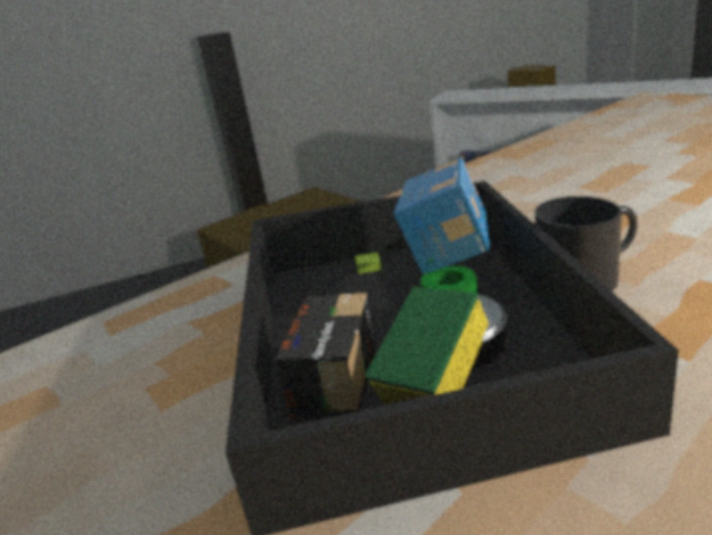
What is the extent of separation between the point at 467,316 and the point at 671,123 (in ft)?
3.041

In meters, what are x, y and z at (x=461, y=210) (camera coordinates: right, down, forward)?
(0.099, -0.053, 0.527)

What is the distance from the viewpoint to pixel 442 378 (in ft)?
1.364

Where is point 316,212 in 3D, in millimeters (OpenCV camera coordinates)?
(-48, -68, 709)

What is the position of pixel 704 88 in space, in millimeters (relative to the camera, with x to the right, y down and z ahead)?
(952, -488, 1463)

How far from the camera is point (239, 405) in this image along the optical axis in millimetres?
393

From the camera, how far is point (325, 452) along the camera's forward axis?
1.199 feet

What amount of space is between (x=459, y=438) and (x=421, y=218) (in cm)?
22.6

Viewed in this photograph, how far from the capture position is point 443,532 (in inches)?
14.41

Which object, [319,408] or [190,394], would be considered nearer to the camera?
[319,408]

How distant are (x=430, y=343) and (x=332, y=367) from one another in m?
0.078

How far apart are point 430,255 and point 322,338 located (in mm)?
146

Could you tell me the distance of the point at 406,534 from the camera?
0.370 meters

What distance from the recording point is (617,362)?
36.8 cm

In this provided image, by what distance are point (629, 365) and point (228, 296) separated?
47.5 centimetres

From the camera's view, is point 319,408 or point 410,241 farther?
point 410,241

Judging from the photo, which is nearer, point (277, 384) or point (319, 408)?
point (319, 408)

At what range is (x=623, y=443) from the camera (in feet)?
1.306

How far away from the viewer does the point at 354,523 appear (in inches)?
15.14

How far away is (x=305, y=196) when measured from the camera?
2833 millimetres

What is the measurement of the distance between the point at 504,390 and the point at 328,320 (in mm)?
176
